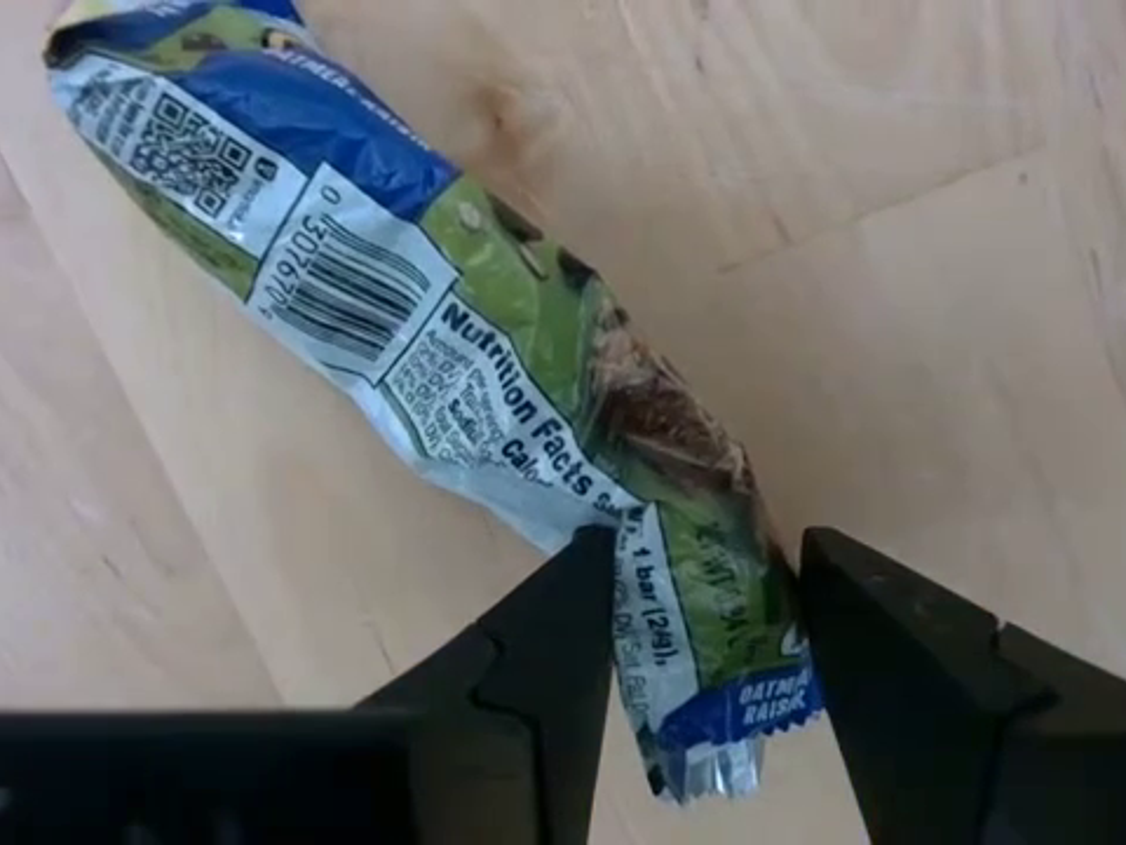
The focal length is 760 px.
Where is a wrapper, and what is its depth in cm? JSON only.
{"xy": [390, 271], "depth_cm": 8.7}
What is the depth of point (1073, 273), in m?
0.101
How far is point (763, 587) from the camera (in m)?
0.099
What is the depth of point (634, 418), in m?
0.093
